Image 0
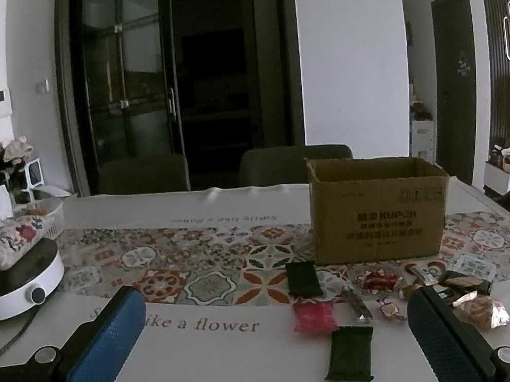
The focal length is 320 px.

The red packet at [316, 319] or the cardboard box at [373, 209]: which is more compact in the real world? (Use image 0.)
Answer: The red packet
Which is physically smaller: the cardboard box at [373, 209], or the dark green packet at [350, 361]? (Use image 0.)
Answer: The dark green packet
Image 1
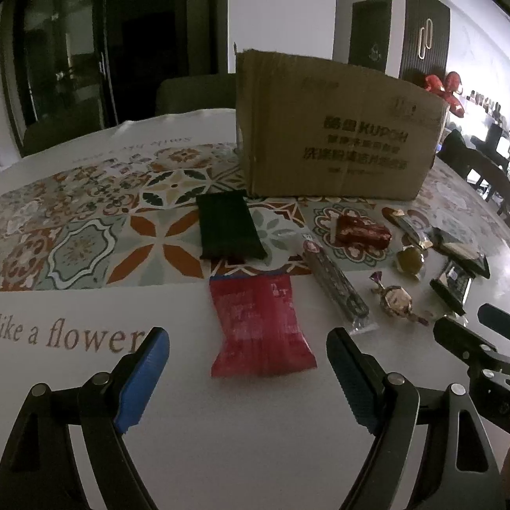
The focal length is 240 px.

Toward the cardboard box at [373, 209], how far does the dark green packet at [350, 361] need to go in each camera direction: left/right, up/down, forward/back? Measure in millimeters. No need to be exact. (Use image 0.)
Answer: 71 mm to the right, then 165 mm up, then 172 mm forward
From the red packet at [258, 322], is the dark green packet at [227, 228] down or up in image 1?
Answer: Up
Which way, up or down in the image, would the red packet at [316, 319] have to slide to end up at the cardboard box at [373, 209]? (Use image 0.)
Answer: Up
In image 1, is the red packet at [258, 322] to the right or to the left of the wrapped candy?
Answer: Left
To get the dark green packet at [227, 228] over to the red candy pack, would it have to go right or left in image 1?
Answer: Right
